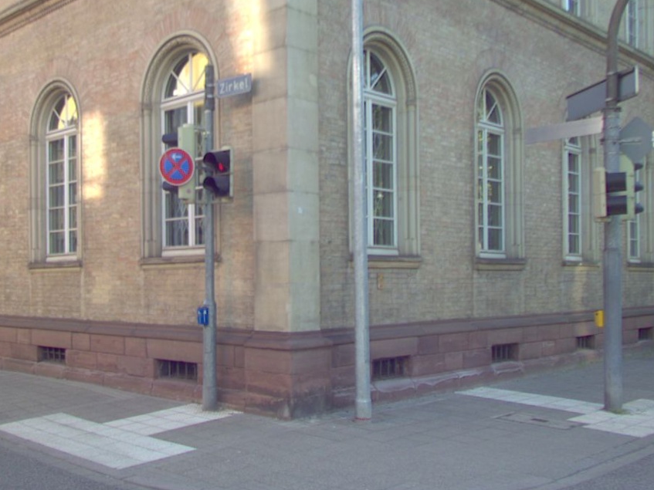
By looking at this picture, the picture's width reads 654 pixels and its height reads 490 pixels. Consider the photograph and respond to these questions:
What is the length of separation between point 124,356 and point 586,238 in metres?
9.18

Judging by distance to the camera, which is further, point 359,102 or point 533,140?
point 533,140

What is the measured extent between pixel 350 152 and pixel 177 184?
2558 mm

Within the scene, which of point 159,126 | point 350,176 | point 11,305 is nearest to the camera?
point 350,176

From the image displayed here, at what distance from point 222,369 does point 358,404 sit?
1.63 metres

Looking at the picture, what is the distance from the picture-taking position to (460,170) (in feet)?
37.7

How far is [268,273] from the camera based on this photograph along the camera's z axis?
8.64 m

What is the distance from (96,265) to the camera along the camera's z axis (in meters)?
10.9

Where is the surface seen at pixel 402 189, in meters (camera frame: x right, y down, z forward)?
(0.97, -0.72, 10.64)

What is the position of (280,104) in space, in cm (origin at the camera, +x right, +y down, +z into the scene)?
(-53, -151, 861)

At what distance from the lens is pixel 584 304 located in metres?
14.7

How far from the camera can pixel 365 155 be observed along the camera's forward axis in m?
10.1

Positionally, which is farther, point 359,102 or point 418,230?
point 418,230

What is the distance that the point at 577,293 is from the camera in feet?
47.5

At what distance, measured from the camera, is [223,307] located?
917 cm

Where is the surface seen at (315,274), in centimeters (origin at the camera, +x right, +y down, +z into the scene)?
(-15, 32, 874)

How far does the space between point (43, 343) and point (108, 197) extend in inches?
105

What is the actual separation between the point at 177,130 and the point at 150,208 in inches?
46.4

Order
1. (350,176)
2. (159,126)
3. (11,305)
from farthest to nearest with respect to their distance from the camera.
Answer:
(11,305) → (159,126) → (350,176)

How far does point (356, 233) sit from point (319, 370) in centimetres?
179

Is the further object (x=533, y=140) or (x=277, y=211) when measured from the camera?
(x=533, y=140)

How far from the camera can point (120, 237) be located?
414 inches

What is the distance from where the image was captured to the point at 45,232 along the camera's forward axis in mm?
12067
